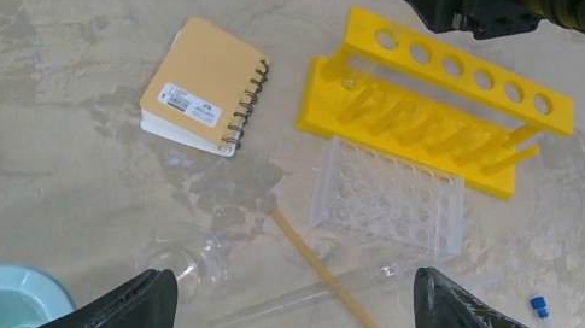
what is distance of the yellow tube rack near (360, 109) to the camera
About 47.4 cm.

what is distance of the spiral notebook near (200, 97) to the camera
About 43.5 cm.

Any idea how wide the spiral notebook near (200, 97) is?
About 8.4 cm.

